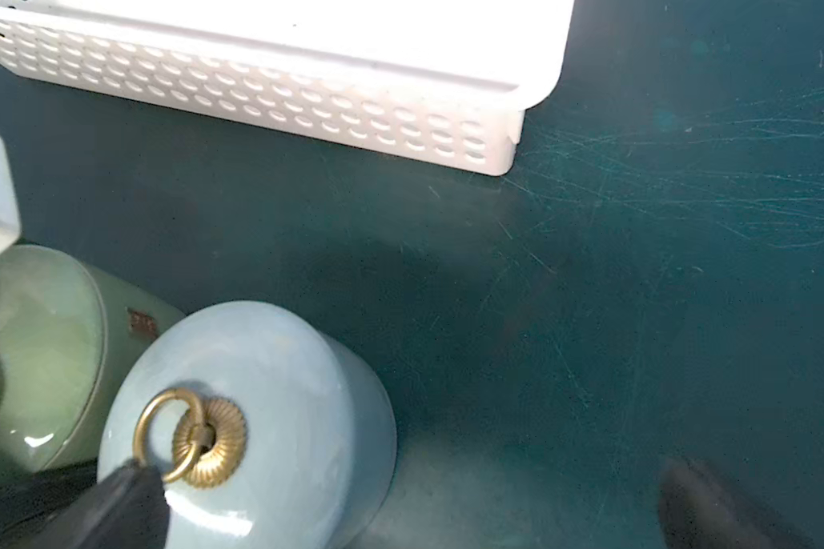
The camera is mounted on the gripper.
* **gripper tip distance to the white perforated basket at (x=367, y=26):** 273 mm.
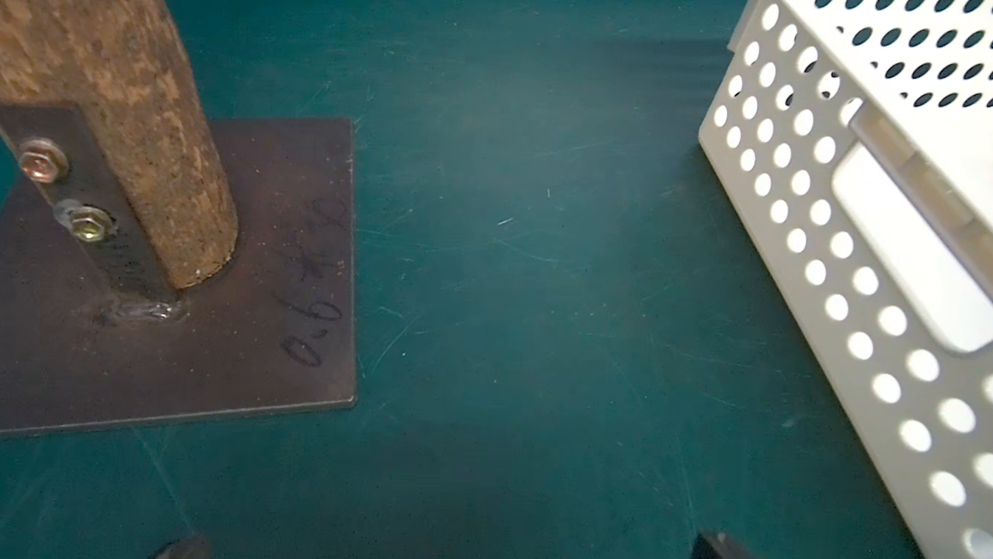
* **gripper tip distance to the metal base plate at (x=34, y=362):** 154 mm.
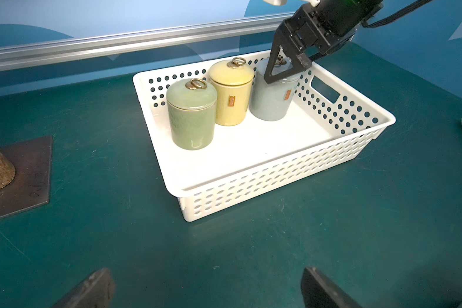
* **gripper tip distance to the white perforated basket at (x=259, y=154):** 262 mm.
